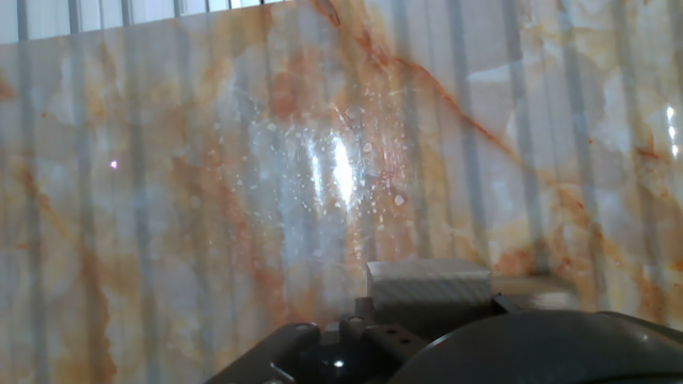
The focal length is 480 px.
If you measured straight from the spot at pixel x=57, y=90 to the spot at pixel x=319, y=180 with a ruler, what would you get? -> Approximately 233 mm
I'm wondering how far the glossy tabletop at x=213, y=160 is from the spot at pixel x=209, y=261. -> Approximately 83 mm
Give the depth of the glossy tabletop at x=213, y=160 relative to the camera. -> Approximately 399 mm
Tell me the distance from the viewpoint to the spot at pixel x=319, y=180. -> Approximately 397 mm
Tell me the distance from the viewpoint to the spot at pixel x=377, y=111. -> Approximately 399 mm
Please tell me the depth of the spot at pixel x=28, y=155 as seen from the camera. -> Approximately 403 mm
